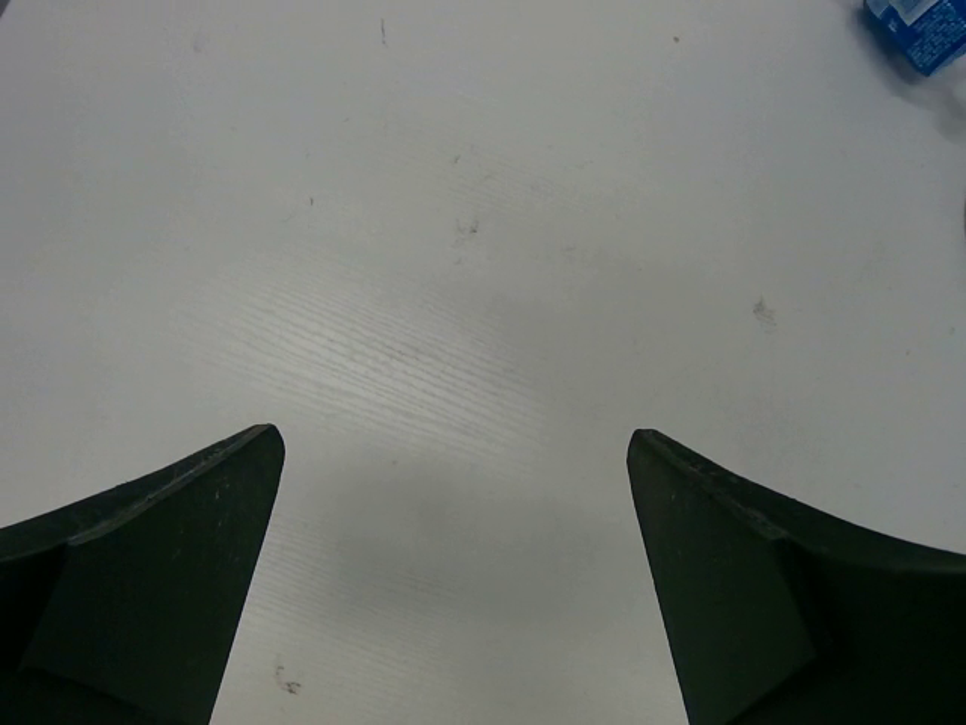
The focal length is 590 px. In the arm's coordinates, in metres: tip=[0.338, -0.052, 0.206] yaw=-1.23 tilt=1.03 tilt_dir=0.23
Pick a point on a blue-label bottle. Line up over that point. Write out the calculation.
Blue-label bottle: pixel (918, 30)
Spot straight below the gripper: (407, 445)
Offset right in the image ≈ 0.317 m
Offset up in the image ≈ 0.265 m
Image right, in the arm's axes = (cos(yaw), sin(yaw)) = (cos(-1.23), sin(-1.23)) = (0.334, -0.942)
Image up, in the arm's axes = (-sin(yaw), cos(yaw)) = (0.942, 0.334)
Move = offset right × image right + offset up × image up = 0.317 × (0.334, -0.942) + 0.265 × (0.942, 0.334) = (0.356, -0.210) m
New position = tip + move = (0.338, -0.052) + (0.356, -0.210) = (0.694, -0.262) m
Length of the move = √(0.356² + (-0.210)²) = 0.413 m
Already lined up (within 0.02 m)? 0.413 ≥ 0.02, so no
